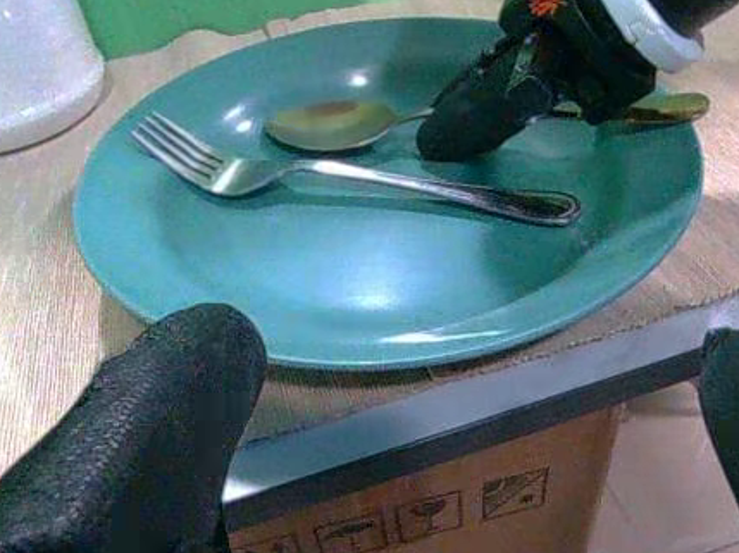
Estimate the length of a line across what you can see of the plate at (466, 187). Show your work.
Real size ≈ 21.7 cm
Endpoints: (74, 220), (702, 168)
Size in pixels = √((702 − 74)² + (220 − 168)²) = 630 px
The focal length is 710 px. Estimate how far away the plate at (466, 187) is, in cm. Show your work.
Distance from the camera = focal length × real size ÷ size in pixels = 710 × 21.7 ÷ 630 = 24.5 cm
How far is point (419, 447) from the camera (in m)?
0.201
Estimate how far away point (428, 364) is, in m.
0.192
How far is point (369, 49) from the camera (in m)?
0.337
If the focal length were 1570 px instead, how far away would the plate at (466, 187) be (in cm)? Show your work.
Distance from the camera = focal length × real size ÷ size in pixels = 1570 × 21.7 ÷ 630 = 54.1 cm
